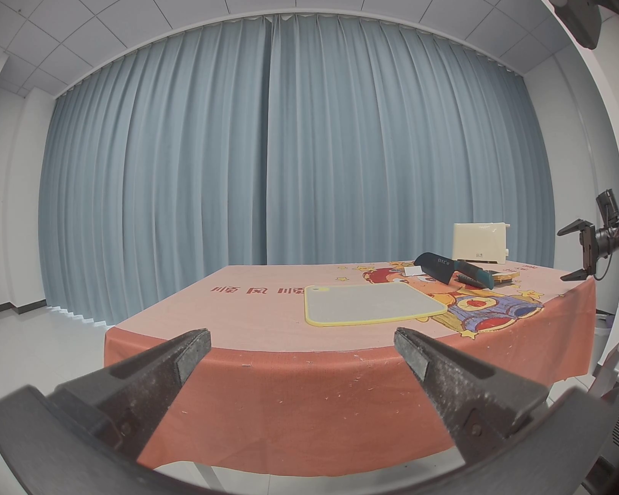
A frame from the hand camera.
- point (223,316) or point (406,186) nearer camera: point (223,316)
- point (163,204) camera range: 1.16 meters
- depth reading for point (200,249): 1.20 meters
